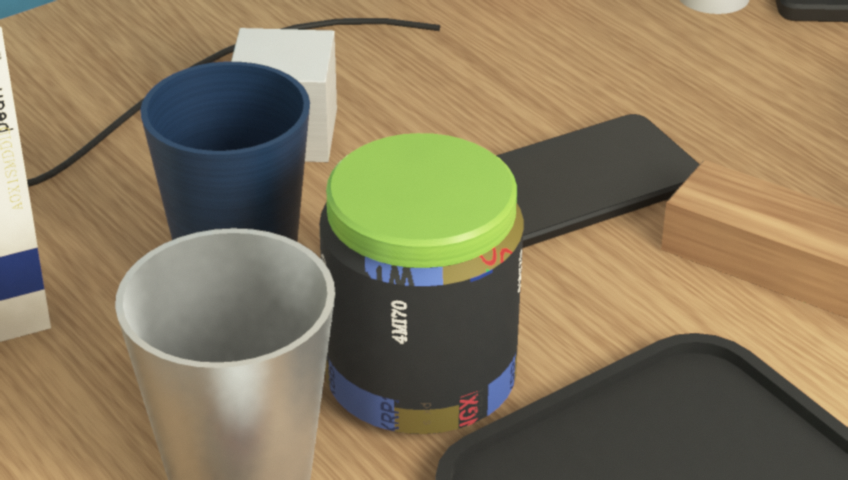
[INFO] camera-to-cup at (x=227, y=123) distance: 0.859 meters
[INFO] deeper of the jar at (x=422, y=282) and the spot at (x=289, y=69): the spot at (x=289, y=69)
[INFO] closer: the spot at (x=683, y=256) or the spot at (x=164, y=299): the spot at (x=164, y=299)
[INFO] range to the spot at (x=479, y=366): 0.771 meters
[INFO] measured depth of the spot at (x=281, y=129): 0.851 meters
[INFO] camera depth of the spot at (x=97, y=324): 0.852 meters
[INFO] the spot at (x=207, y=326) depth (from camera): 0.762 meters
